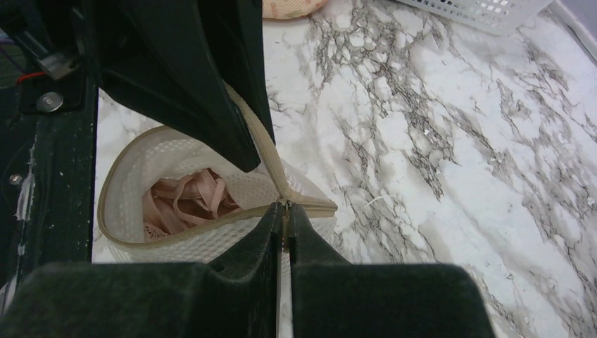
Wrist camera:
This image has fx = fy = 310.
Input: From the viewpoint of this shot, is the spot at pixel column 0, row 151 under 70 centimetres away?
Output: yes
Input: The spot at pixel column 553, row 272 is it farther from camera than the spot at pixel column 312, row 243?
Output: yes
Input: Which would the camera see as farther away: the spot at pixel column 344, row 63 or the spot at pixel column 175, row 21?
Output: the spot at pixel column 344, row 63
Input: What depth would a depth sensor at the camera report for the spot at pixel column 533, row 139 (cm)?
Output: 39.0 centimetres
Input: How far is the spot at pixel column 553, row 272 located from the spot at pixel column 533, row 139 (cm)?
Output: 16.7 centimetres
Input: From the camera's point of view, is the spot at pixel column 126, row 124 more than 20 centimetres away?
Output: yes
Input: Give me the direct distance from the spot at pixel column 175, row 21 to the spot at pixel column 312, row 243. (Unit: cm)
Output: 8.0 centimetres
Input: Straight-line distance, the spot at pixel column 0, row 151 to the spot at pixel column 126, row 124 (cm)?
Output: 13.5 centimetres
